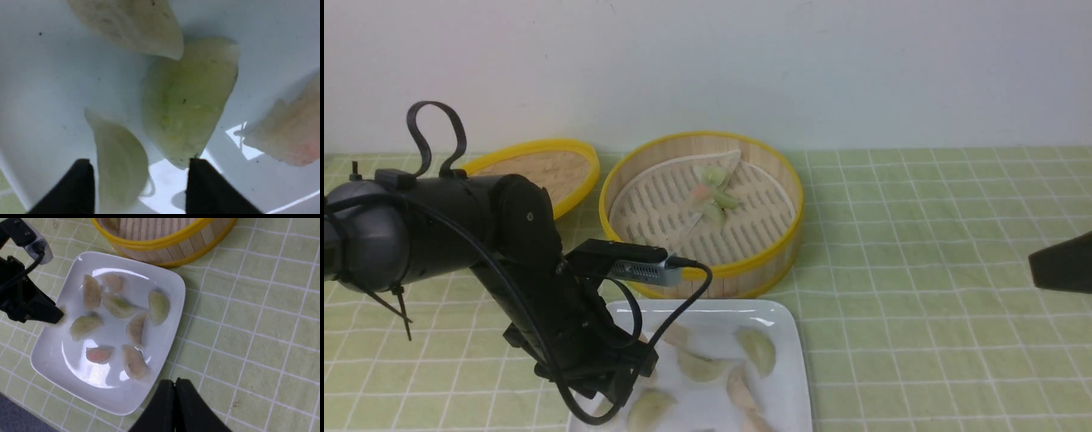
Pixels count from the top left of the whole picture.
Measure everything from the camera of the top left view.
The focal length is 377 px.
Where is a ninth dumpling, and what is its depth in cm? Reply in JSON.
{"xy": [121, 164], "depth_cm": 16.1}
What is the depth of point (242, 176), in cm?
17.4
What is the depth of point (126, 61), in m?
0.15
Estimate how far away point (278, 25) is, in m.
0.15
